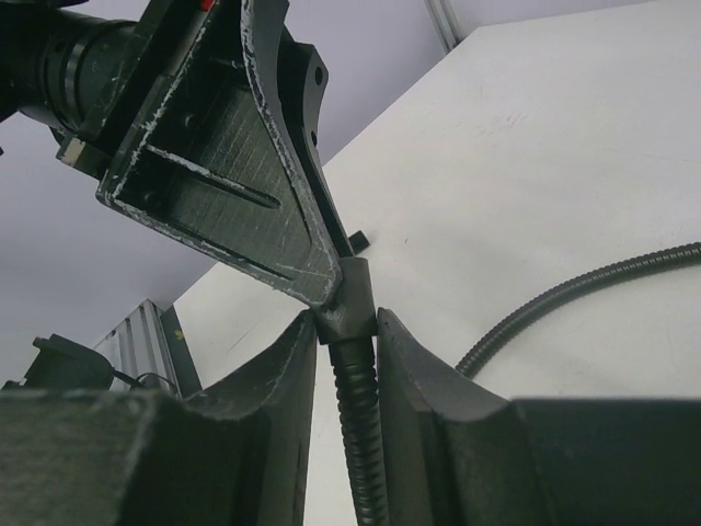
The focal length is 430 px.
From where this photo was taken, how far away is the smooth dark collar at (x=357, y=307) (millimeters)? Around 134 mm.
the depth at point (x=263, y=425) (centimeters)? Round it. 6 cm from the camera.
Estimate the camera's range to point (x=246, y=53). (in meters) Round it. I'd estimate 0.14 m.
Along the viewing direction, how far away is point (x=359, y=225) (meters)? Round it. The depth is 0.53 m.
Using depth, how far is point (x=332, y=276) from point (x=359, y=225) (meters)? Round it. Approximately 0.40 m.
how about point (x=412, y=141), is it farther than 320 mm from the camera yes
